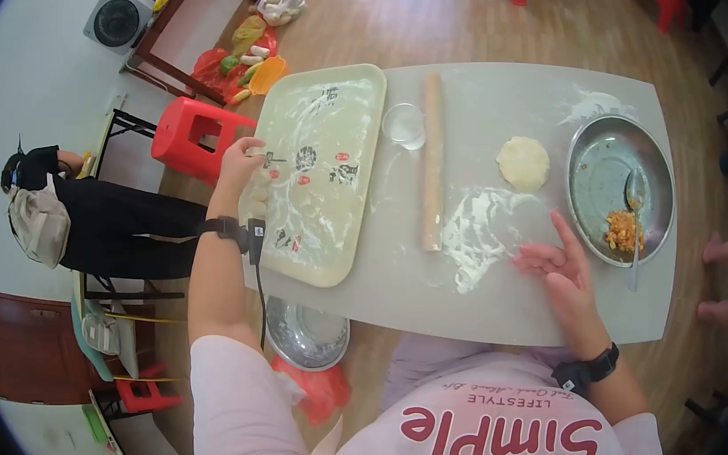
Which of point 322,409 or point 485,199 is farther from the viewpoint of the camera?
point 322,409

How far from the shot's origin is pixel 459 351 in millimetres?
399

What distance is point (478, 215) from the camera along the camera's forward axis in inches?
14.10

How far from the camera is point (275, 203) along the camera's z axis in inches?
19.95

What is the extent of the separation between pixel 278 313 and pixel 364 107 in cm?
84.3

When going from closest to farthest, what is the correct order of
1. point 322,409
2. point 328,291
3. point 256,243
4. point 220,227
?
point 220,227 → point 256,243 → point 328,291 → point 322,409

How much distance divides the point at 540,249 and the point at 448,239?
0.134m

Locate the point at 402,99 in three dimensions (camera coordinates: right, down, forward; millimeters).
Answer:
(62, -204, 400)

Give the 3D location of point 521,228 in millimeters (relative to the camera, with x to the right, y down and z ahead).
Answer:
(217, 4, 331)

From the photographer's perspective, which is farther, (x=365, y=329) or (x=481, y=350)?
(x=365, y=329)

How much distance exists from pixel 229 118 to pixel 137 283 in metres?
1.390

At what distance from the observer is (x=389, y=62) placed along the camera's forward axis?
1.010 metres

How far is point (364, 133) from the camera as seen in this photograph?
0.436m

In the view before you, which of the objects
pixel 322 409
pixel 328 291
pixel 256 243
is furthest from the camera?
pixel 322 409

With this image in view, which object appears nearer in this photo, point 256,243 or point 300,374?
point 256,243

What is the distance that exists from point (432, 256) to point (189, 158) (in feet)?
3.208

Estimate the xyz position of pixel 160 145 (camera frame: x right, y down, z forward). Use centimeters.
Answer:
(-85.9, -33.0, 87.8)

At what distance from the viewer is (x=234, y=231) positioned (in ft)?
1.225

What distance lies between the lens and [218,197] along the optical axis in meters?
0.369

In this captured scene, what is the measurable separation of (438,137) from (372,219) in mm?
159

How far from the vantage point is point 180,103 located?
2.807 feet

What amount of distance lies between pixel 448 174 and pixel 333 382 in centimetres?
86.5

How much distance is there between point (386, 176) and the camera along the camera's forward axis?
41.8cm
